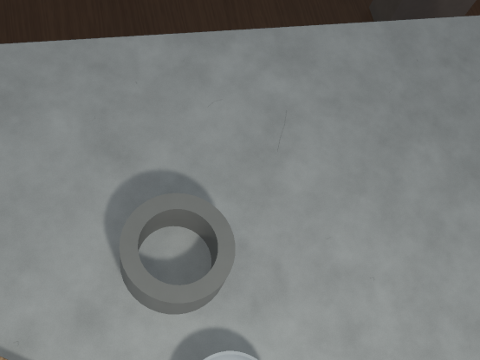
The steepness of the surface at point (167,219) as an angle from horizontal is 90°.
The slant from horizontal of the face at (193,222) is 90°.
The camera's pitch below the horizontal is 63°.
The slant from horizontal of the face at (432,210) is 0°.
